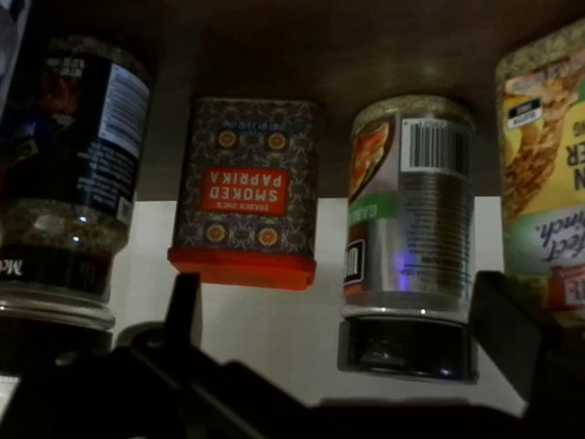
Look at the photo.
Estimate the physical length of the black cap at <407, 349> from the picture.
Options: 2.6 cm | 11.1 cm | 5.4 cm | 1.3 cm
5.4 cm
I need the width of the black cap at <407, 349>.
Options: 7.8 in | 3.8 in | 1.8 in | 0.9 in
0.9 in
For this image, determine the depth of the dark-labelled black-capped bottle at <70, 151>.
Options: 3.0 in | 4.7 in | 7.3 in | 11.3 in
7.3 in
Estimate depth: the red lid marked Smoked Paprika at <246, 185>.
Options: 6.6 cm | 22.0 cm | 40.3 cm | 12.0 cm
22.0 cm
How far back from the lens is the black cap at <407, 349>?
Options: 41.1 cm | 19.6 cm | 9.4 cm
19.6 cm
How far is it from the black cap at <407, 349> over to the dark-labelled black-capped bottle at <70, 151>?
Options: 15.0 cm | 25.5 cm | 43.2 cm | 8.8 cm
15.0 cm
